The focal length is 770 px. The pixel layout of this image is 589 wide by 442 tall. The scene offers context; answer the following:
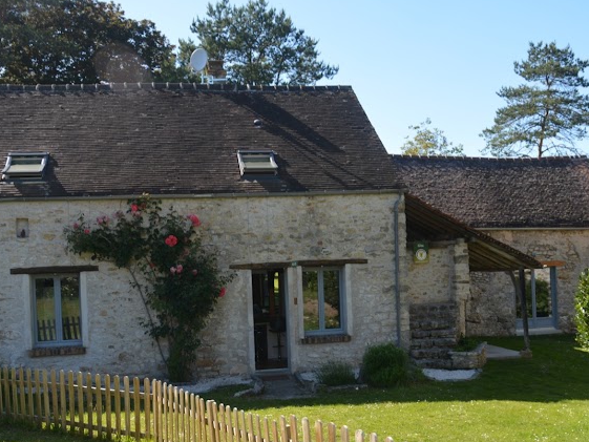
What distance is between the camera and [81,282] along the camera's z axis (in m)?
14.9

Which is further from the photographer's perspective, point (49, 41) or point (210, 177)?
point (49, 41)

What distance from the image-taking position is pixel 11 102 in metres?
17.3

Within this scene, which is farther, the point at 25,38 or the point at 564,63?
the point at 564,63

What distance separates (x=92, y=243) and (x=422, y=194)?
11.1m

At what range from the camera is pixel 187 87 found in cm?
1830

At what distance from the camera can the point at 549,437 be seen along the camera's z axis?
30.3 feet

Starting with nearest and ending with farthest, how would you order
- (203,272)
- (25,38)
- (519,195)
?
1. (203,272)
2. (519,195)
3. (25,38)

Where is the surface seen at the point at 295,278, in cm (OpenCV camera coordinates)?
(2, 116, 1553)

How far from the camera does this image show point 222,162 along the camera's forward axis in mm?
16115

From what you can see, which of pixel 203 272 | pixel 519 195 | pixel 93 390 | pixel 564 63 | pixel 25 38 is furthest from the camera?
pixel 564 63

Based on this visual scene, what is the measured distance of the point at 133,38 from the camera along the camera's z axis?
33.3 m

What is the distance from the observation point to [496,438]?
9265mm

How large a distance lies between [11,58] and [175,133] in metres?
16.8

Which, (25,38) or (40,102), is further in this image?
(25,38)

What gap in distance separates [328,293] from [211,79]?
22.3 ft

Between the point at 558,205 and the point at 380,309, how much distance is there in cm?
948

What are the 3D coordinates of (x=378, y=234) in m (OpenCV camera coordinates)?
(1.71, 0.28, 15.71)

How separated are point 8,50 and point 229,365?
812 inches

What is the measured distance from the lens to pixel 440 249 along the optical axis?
16.9 m

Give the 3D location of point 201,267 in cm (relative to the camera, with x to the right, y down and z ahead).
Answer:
(-178, 89, 1490)

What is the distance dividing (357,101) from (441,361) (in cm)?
653

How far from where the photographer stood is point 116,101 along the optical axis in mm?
17632
